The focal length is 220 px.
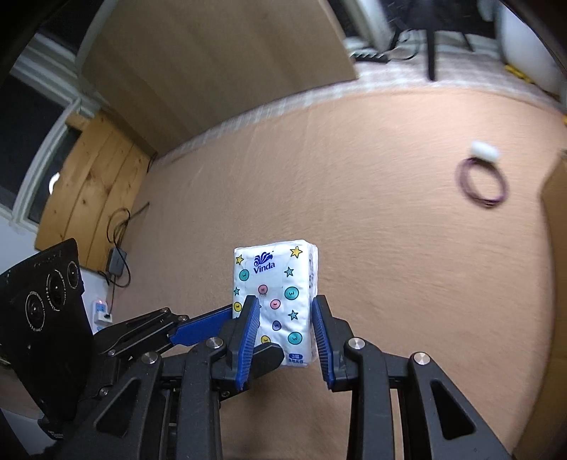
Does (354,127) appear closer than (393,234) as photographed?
No

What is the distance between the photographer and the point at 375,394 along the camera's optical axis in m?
0.051

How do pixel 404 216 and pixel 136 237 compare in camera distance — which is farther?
pixel 136 237

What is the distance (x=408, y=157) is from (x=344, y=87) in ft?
0.567

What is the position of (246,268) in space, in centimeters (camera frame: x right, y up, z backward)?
(-2.3, -1.4, -13.1)

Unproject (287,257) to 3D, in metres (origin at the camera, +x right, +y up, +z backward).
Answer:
(0.002, -0.007, -0.123)

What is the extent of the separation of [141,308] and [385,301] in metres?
0.395

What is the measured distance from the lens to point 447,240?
0.138 metres

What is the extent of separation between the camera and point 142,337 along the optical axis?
0.113 m

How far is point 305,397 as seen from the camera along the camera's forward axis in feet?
0.506

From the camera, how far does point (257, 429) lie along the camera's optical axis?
16.1cm

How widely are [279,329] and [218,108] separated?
42.4 cm

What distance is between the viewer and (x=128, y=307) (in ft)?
1.207

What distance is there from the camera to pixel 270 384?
17.4cm

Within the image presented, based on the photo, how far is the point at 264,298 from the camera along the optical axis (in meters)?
0.123

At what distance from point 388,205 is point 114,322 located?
2.006ft

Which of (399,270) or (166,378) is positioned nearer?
(166,378)

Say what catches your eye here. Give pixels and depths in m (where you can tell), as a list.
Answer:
- purple hair-tie ring (484,184)
- padded board (220,64): 0.267 m
- white Vinda tissue pack (280,294): 0.120 m
